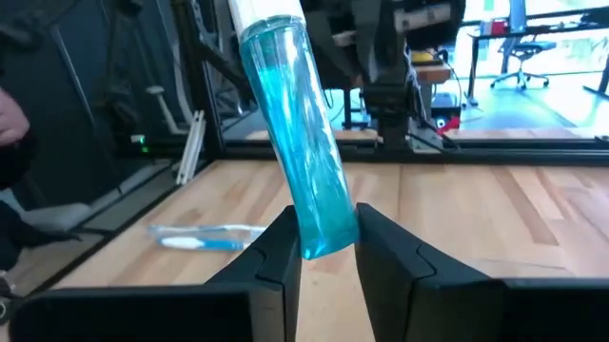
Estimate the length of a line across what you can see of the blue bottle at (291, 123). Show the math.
Real size ≈ 1.9 cm
Edges: (268, 130), (326, 115)
Size in pixels = √((326 − 268)² + (130 − 115)²) = 60 px
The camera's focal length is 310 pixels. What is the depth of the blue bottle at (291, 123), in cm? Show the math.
Depth = focal length × real size ÷ size in pixels = 310 × 1.9 ÷ 60 = 9.8 cm
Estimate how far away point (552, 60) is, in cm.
351.7
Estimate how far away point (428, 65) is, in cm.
141.0
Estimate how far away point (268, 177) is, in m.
0.551
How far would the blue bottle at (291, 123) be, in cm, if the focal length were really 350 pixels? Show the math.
Depth = focal length × real size ÷ size in pixels = 350 × 1.9 ÷ 60 = 11.1 cm
